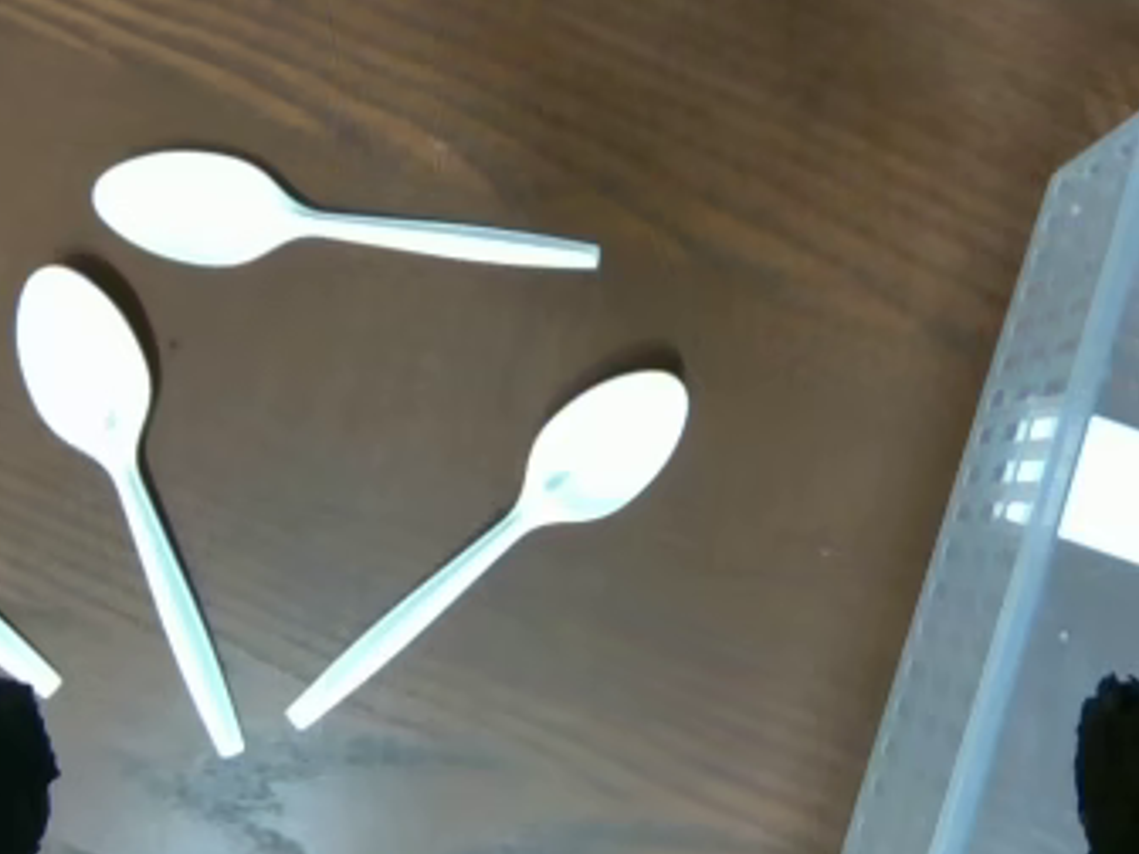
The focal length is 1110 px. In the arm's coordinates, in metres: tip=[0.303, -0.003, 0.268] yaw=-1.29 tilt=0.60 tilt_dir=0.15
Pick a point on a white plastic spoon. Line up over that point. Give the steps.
White plastic spoon: pixel (191, 201)
Where the gripper would land: (470, 563)
Gap right in the image: about -0.096 m
Gap up in the image: about 0.118 m
Image right, in the arm's axes = (cos(yaw), sin(yaw)) = (cos(-1.29), sin(-1.29)) = (0.277, -0.961)
Image up, in the arm's axes = (-sin(yaw), cos(yaw)) = (0.961, 0.277)
Move = gap right * image right + gap up * image up = -0.096 * (0.277, -0.961) + 0.118 * (0.961, 0.277) = (0.087, 0.125) m
Goal = tip + move = (0.303, -0.003) + (0.087, 0.125) = (0.390, 0.122) m
Length of the move = sqrt(0.087^2 + 0.125^2) = 0.152 m
Lined up before the move (within 0.02 m)? 0.152 >= 0.02, so no
